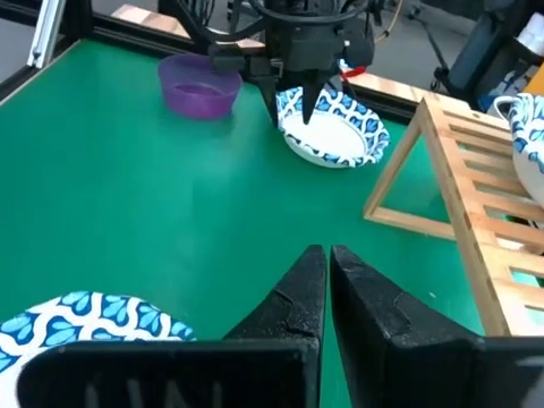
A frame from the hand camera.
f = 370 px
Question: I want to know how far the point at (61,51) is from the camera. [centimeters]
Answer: 60.4 cm.

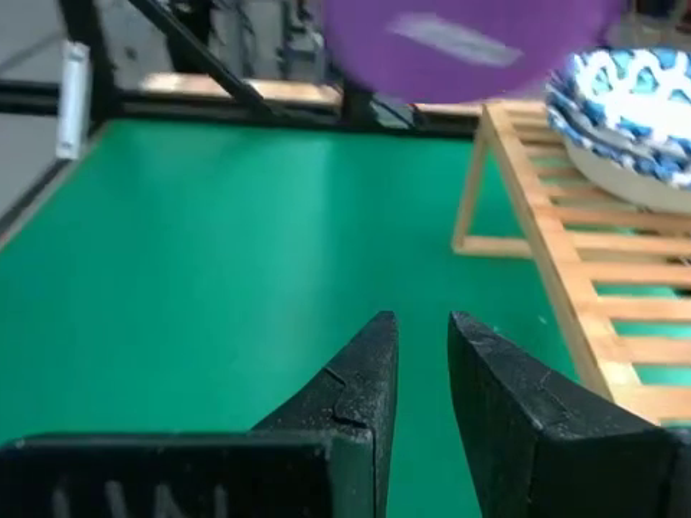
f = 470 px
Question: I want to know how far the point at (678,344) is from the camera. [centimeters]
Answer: 20.0 cm.

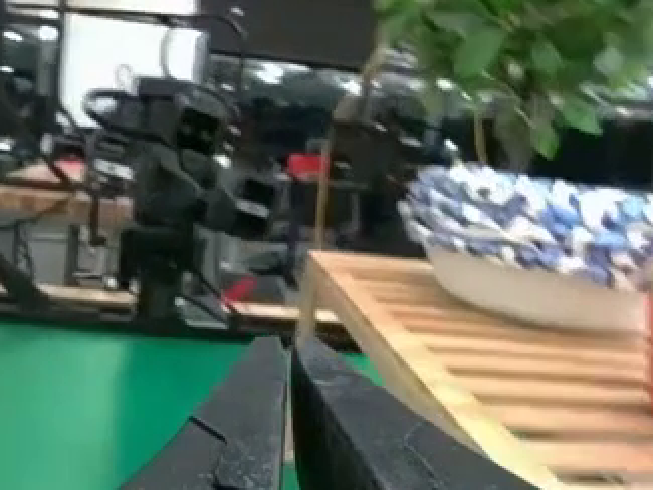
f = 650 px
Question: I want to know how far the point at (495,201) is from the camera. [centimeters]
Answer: 34.0 cm.

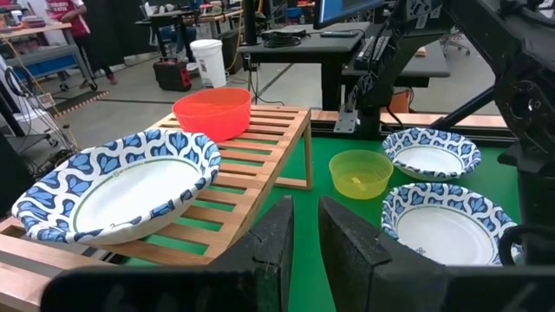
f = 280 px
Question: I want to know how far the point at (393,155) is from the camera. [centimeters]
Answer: 60.6 cm.

